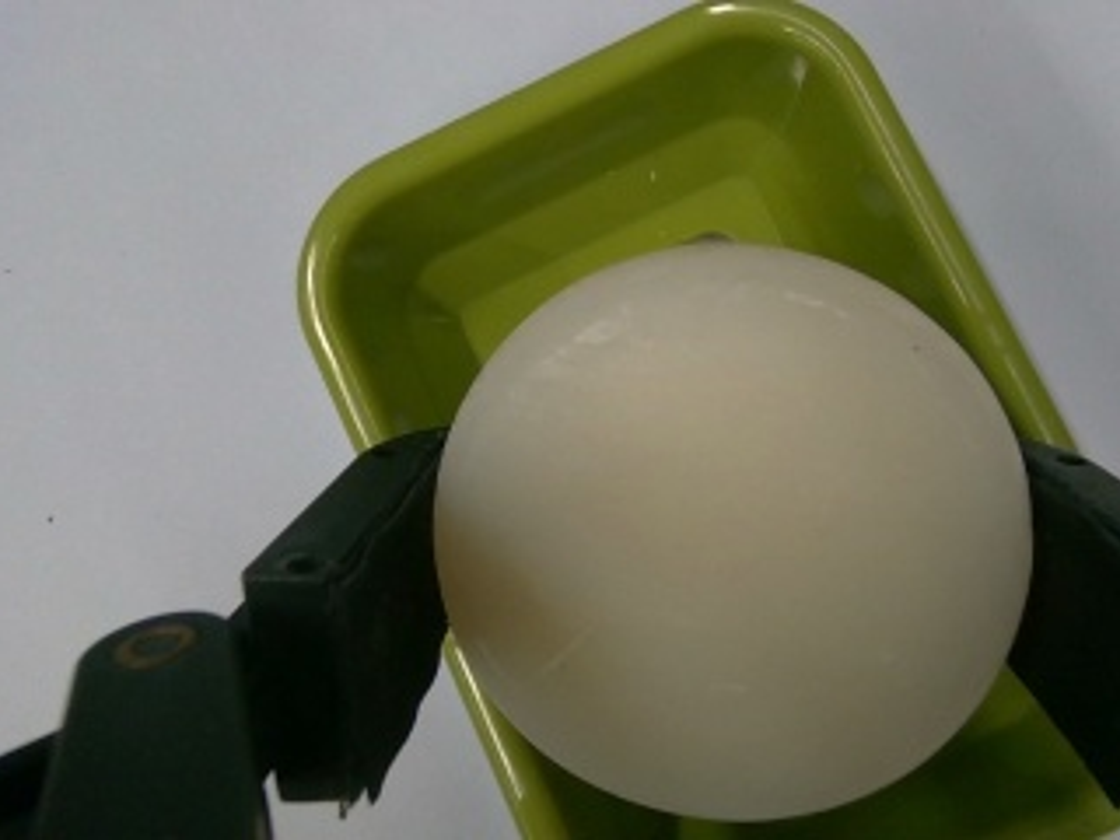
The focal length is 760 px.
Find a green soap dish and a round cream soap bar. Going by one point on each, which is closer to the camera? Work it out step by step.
Green soap dish: pixel (719, 131), depth ≈ 12.7 cm
Round cream soap bar: pixel (736, 519), depth ≈ 7.1 cm
Compare the depths: 7.1 < 12.7
Closer to the camera: round cream soap bar
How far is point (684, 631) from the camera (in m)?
0.073
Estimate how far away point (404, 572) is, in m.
0.077
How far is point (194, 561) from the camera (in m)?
0.147
